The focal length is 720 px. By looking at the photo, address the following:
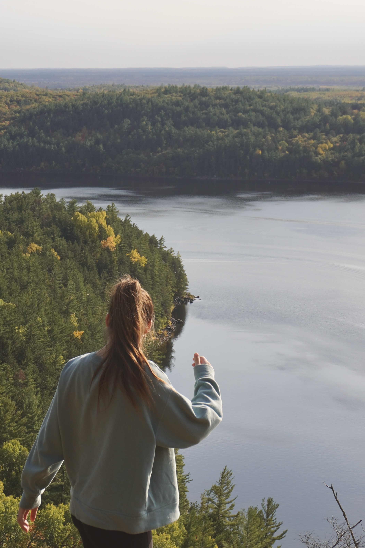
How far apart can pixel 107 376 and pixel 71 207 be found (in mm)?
41964

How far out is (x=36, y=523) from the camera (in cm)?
1288

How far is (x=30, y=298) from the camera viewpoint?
28.1 metres

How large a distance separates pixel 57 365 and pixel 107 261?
49.8 ft

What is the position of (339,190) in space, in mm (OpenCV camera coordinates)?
(15672, -8316, 71377)

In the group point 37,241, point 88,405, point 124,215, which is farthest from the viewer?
point 124,215

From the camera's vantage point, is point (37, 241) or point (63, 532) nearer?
point (63, 532)

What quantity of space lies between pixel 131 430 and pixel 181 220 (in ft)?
177

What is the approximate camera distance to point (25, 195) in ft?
148

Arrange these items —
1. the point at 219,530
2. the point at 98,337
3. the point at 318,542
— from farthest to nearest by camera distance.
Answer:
the point at 98,337 > the point at 219,530 > the point at 318,542

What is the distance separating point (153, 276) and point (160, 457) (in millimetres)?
32595

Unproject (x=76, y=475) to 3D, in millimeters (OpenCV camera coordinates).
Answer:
(-386, 727, 2695)

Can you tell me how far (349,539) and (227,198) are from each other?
201ft

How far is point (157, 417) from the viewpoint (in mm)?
2573

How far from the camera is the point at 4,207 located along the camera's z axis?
4276 centimetres

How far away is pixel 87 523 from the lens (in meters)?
2.62

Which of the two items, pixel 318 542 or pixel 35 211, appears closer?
pixel 318 542

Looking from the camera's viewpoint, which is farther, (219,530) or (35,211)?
(35,211)

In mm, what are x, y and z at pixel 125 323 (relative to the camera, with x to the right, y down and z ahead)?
(-198, 171, 2522)

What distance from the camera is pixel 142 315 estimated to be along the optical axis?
2.55m

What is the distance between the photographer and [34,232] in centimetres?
3902

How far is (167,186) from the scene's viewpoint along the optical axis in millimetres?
78778

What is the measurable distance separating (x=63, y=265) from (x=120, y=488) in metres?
33.5
